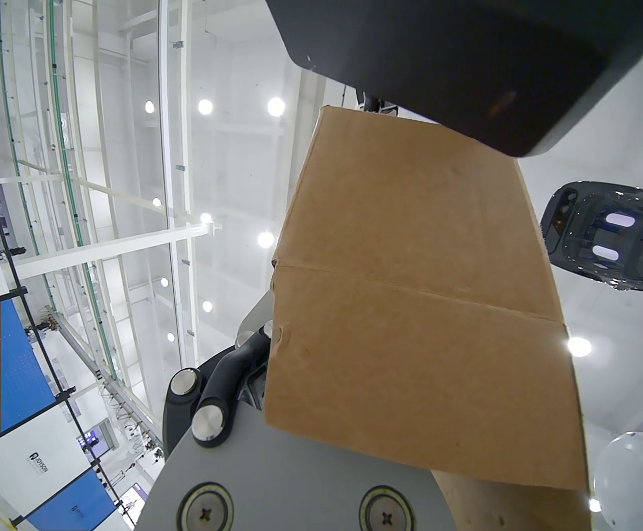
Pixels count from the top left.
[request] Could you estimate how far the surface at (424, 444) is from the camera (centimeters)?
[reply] 5.5
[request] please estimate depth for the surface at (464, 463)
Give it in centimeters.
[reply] 5.3
